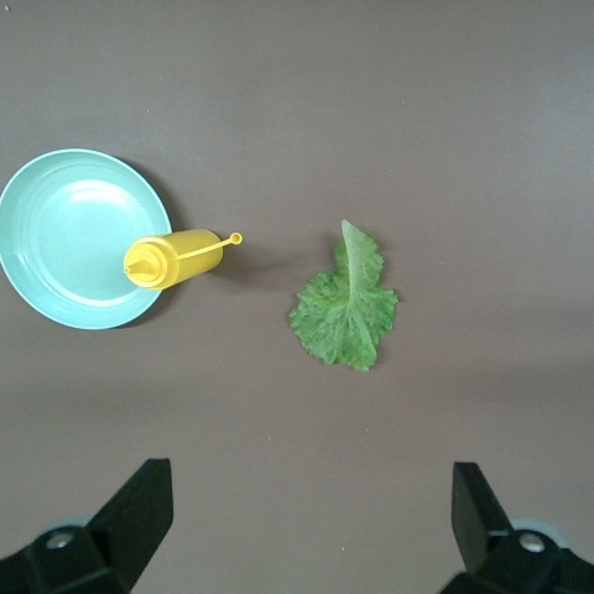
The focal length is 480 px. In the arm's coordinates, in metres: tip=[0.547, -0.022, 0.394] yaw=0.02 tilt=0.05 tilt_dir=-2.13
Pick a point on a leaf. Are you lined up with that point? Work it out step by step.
Leaf: pixel (343, 314)
Going straight down, the gripper lands at: (345, 296)
Gap right in the image ≈ -0.002 m
Gap up in the image ≈ -0.020 m
Image right, in the arm's axes = (cos(yaw), sin(yaw)) = (cos(0.02), sin(0.02)) = (1.000, 0.020)
Image up, in the arm's axes = (-sin(yaw), cos(yaw)) = (-0.020, 1.000)
Move = gap right × image right + gap up × image up = -0.002 × (1.000, 0.020) + (-0.020) × (-0.020, 1.000) = (-0.002, -0.020) m
Goal = tip + move = (0.547, -0.022) + (-0.002, -0.020) = (0.545, -0.042) m
Distance to move = √((-0.002)² + (-0.020)²) = 0.02010 m
Lined up (within 0.02 m)? 0.02010 ≥ 0.02, so no
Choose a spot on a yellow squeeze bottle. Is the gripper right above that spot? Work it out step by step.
Yellow squeeze bottle: pixel (160, 260)
Going straight down, the gripper lands at: (345, 296)
Gap right in the image ≈ -0.151 m
Gap up in the image ≈ 0.055 m
Image right, in the arm's axes = (cos(yaw), sin(yaw)) = (cos(0.02), sin(0.02)) = (1.000, 0.020)
Image up, in the arm's axes = (-sin(yaw), cos(yaw)) = (-0.020, 1.000)
Move = gap right × image right + gap up × image up = -0.151 × (1.000, 0.020) + 0.055 × (-0.020, 1.000) = (-0.152, 0.052) m
Goal = tip + move = (0.547, -0.022) + (-0.152, 0.052) = (0.395, 0.030) m
Distance to move = √((-0.152)² + 0.052²) = 0.161 m
Lined up (within 0.02 m)? 0.161 ≥ 0.02, so no
